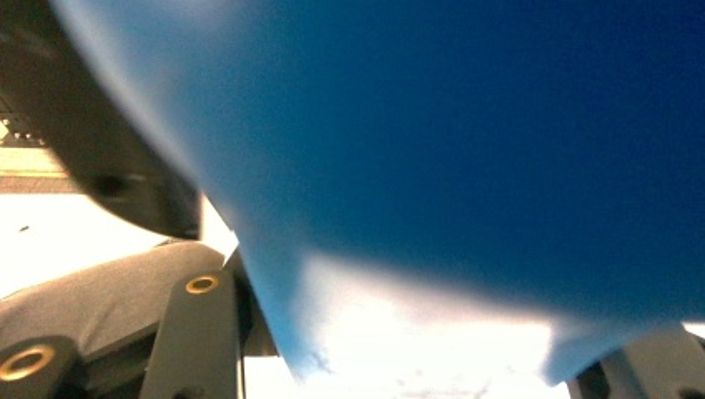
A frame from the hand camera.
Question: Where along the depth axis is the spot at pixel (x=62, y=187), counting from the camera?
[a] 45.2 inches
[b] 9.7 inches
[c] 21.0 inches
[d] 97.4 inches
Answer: [a]

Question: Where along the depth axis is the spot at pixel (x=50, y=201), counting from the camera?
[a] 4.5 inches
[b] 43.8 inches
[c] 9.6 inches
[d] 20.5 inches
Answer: [b]

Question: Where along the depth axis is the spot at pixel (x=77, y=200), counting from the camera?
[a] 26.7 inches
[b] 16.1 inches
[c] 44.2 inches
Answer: [c]

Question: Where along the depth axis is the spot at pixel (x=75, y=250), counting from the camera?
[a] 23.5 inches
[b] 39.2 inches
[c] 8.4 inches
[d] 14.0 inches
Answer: [b]

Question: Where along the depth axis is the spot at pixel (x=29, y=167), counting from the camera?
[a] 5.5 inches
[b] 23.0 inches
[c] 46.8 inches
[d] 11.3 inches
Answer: [c]

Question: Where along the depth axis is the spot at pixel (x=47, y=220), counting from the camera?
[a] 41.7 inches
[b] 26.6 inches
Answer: [a]

